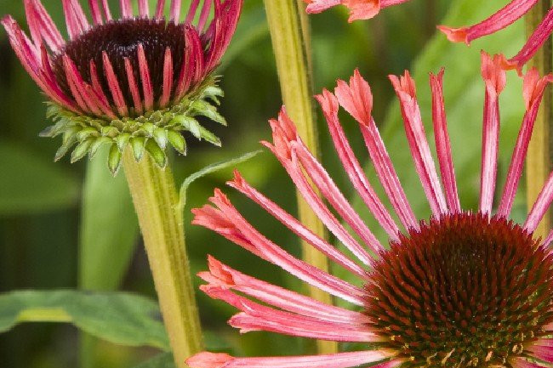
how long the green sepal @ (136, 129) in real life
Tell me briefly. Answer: 1.2 in or so.
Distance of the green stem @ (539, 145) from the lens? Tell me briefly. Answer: Roughly 15.4 in from the viewpoint.
